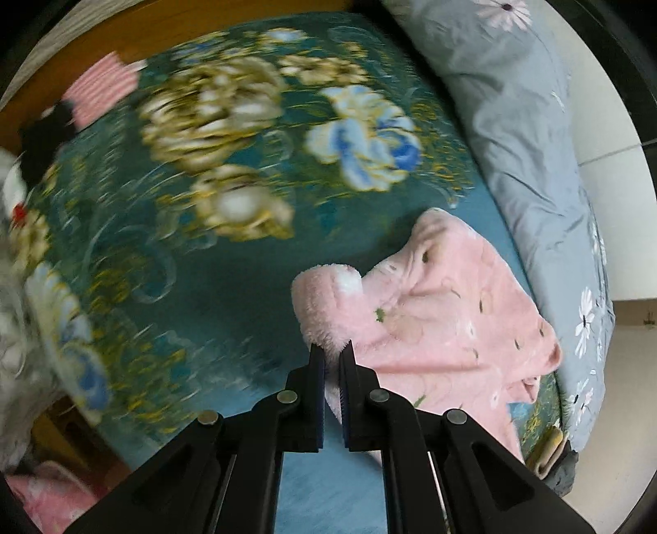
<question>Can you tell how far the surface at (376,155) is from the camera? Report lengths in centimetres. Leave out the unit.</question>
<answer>32.9</answer>
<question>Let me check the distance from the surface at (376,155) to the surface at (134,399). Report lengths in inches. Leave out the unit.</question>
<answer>17.8</answer>
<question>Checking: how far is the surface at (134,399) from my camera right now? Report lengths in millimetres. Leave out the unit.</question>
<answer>200</answer>
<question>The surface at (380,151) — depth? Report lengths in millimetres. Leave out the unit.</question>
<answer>333</answer>
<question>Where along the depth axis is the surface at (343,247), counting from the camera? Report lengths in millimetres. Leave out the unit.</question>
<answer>302</answer>
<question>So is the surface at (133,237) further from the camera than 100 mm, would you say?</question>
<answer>yep</answer>
